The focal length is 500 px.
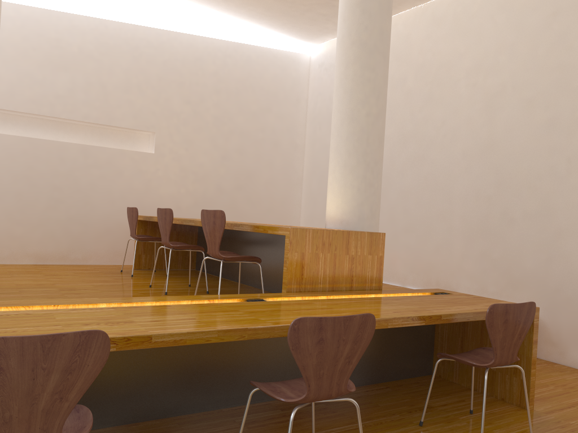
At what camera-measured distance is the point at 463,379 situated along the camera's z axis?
131 inches

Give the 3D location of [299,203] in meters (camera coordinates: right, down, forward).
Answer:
(0.15, -0.19, 7.36)

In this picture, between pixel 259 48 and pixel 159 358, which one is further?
pixel 259 48

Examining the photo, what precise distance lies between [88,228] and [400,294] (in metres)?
4.00

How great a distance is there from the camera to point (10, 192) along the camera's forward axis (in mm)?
5347

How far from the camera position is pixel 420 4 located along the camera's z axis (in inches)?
220

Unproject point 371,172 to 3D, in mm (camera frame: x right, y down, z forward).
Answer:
(627, -334, 3820)

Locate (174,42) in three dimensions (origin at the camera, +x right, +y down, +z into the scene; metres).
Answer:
(-1.44, -2.18, 6.27)

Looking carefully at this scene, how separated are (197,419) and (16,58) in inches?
182

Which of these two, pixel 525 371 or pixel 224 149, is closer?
pixel 525 371

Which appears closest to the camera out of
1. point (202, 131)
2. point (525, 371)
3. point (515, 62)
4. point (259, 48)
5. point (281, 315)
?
point (281, 315)

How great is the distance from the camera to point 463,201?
4.96m

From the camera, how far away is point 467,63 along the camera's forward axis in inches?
198

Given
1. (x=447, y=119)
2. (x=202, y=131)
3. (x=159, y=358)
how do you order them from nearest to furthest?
(x=159, y=358), (x=447, y=119), (x=202, y=131)

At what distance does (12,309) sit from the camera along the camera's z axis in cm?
202

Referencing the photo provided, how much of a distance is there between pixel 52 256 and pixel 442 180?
4324mm

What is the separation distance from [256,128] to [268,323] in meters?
5.22

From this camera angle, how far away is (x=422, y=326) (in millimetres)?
3474

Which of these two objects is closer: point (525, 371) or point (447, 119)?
point (525, 371)

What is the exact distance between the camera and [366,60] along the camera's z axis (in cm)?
381

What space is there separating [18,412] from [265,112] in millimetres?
6078

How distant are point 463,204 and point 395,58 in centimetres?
203

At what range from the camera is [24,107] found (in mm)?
5399
